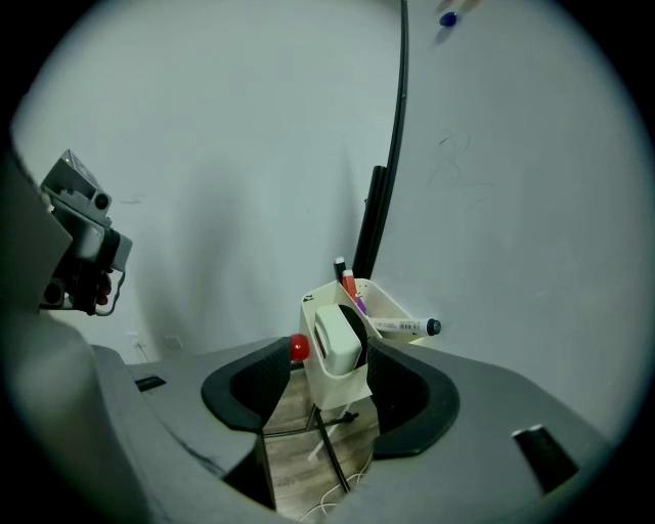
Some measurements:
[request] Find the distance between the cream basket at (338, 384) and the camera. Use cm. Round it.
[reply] 11 centimetres
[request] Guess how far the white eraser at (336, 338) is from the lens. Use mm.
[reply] 108 millimetres
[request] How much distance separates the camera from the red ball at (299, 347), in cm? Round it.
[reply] 15 centimetres
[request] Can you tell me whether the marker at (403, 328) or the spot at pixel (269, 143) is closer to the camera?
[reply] The marker at (403, 328)
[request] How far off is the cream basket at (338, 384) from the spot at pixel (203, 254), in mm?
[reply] 652 millimetres
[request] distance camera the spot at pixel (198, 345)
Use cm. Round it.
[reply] 62 centimetres
